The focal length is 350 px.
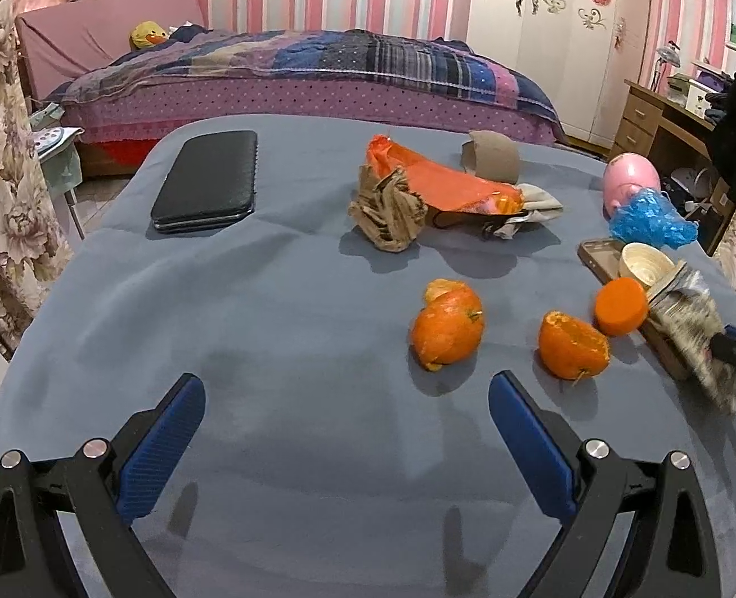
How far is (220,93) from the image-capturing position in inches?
38.17

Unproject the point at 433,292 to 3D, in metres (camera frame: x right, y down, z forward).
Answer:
(0.035, -0.004, 0.186)

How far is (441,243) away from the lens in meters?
0.24

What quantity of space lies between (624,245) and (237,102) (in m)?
1.19

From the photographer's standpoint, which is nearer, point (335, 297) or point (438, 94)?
point (335, 297)

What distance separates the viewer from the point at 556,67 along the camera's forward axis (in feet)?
6.17

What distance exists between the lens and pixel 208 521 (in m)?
0.10

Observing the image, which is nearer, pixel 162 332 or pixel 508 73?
pixel 162 332

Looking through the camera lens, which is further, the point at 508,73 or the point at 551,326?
the point at 508,73

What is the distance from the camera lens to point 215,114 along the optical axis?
1.02 m

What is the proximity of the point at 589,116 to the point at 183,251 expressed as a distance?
305.2 centimetres

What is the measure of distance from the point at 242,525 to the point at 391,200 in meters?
0.19

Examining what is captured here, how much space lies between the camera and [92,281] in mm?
177

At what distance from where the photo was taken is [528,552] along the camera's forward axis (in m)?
0.10

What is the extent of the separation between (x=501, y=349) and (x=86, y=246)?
0.30m

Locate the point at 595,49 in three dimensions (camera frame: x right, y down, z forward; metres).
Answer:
(1.796, -1.842, 1.697)

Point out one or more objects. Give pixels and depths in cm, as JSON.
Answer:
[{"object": "grey-covered table", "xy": [288, 371], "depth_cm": 15.7}, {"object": "cardboard tube", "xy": [494, 158], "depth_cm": 29.1}, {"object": "brown paper wad", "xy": [390, 208], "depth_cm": 21.1}, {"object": "orange lid", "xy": [620, 307], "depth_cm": 18.4}, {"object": "black phone case", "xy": [207, 180], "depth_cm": 24.7}, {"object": "orange plastic bag", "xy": [434, 180], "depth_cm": 26.2}]

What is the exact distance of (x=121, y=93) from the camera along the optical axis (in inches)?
36.04
